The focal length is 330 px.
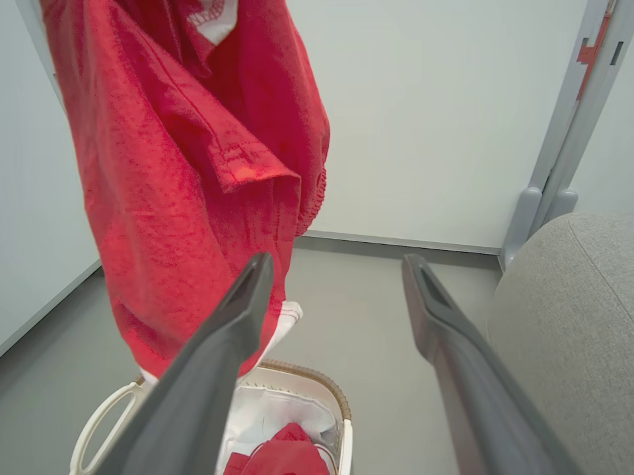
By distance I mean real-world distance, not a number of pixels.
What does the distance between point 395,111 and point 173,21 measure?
1.799 ft

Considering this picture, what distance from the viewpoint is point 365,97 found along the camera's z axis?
61.3 cm

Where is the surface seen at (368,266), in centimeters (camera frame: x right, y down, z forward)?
(13.0, 7.3, 81.7)

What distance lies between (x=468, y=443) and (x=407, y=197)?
0.683 meters

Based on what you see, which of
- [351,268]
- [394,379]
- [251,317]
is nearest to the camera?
[251,317]

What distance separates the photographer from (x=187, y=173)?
0.444ft

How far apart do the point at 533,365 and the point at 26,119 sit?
2.843 feet

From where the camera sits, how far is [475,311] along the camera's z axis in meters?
0.683

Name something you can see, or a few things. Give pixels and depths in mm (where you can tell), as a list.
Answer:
- basket (325,389): 420 mm
- hanging garment (187,165)

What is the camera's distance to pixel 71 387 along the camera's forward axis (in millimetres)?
595

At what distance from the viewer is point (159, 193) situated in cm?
12.7

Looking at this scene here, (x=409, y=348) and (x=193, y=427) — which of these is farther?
(x=409, y=348)

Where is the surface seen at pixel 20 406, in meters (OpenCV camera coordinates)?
(-0.531, 0.304, 0.568)

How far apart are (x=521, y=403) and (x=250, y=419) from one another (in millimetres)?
493

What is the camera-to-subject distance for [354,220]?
0.775 m

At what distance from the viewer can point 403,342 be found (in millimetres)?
632

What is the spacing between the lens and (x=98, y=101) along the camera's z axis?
0.393 ft

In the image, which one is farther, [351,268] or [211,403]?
[351,268]
